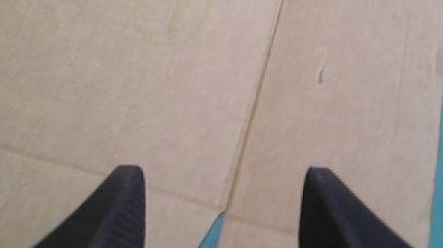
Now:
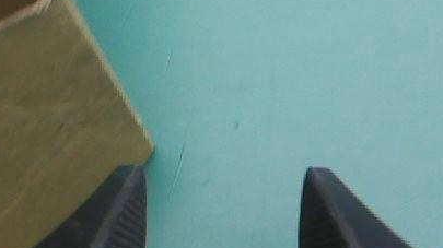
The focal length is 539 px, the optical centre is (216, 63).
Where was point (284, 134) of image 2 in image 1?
out of view
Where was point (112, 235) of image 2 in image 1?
on the gripper
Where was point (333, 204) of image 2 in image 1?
on the gripper
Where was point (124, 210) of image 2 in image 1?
on the gripper
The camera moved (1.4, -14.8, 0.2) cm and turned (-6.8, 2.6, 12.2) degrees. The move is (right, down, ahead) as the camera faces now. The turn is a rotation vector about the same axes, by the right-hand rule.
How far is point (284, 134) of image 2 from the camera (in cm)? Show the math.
In image 1: out of view, so can't triangulate
Depth ≈ 34.4 cm
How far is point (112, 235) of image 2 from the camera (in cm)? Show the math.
In image 1: it moves with the camera, so can't triangulate
Depth ≈ 9.1 cm
